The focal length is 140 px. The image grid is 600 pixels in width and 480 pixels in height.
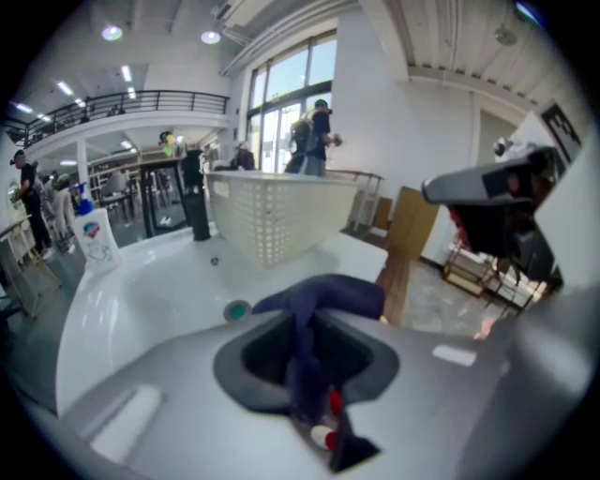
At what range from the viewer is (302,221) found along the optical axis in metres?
0.235

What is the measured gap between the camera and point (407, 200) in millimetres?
1696

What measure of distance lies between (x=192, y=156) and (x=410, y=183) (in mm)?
2349

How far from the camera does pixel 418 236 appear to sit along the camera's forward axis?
5.647 feet

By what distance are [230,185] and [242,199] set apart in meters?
0.033

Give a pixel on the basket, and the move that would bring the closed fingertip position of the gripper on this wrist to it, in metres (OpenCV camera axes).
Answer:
(272,219), offset (-0.045, -0.081, 0.072)

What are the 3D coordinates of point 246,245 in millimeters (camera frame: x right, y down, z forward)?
(-91, 7, 226)

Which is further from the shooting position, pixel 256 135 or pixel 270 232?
pixel 256 135

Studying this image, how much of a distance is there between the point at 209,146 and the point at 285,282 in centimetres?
728.4

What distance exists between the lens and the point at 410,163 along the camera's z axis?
1.529 meters

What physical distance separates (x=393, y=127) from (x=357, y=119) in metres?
0.580

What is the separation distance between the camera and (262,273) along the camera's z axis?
0.226 meters

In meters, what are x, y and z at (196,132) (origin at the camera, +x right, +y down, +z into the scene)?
(-4.084, -4.271, 3.964)

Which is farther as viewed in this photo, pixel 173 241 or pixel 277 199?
pixel 173 241

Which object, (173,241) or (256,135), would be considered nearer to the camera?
(173,241)

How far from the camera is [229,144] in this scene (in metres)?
4.151

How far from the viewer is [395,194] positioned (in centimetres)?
181.2

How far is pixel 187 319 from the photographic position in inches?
5.12

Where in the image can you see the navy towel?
[329, 294]
